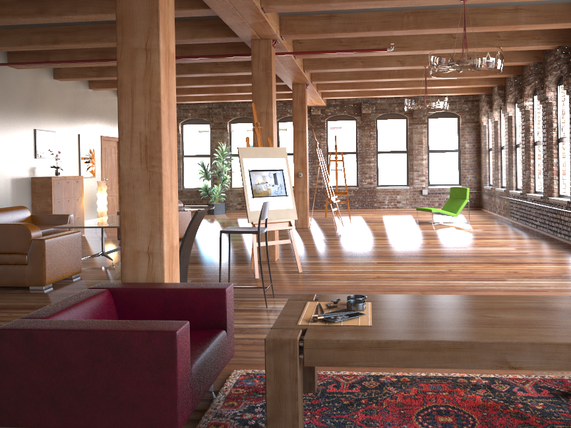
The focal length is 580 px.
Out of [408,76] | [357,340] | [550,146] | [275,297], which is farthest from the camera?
[408,76]

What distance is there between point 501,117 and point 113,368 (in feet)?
44.7

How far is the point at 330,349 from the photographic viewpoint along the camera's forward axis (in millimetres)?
2579

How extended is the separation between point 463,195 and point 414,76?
2894 mm

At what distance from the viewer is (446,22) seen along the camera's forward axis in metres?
7.57

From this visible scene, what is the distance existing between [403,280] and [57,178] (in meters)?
7.19

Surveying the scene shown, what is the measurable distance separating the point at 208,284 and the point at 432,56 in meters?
3.97

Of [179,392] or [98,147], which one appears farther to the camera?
[98,147]

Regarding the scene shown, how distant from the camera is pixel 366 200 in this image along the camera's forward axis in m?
17.1

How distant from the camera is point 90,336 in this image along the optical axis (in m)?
2.66

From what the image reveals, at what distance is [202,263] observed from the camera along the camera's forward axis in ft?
26.9

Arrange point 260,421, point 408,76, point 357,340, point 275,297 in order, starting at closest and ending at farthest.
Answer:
point 357,340
point 260,421
point 275,297
point 408,76

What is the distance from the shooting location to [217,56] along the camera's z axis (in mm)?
8860

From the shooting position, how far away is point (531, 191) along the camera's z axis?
11684 millimetres

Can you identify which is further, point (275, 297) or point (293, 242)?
point (293, 242)

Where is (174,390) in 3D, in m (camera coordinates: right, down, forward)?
(-0.48, 0.76, 2.62)

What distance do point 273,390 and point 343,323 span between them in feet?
1.49

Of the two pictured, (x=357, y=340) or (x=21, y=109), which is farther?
(x=21, y=109)

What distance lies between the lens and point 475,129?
16.5 metres

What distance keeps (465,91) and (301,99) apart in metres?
4.88

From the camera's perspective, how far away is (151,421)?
8.69ft

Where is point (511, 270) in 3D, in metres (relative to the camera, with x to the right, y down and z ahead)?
(2.74, 0.69, 7.05)

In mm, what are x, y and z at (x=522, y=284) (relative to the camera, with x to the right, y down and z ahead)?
(2538, 757, 6238)
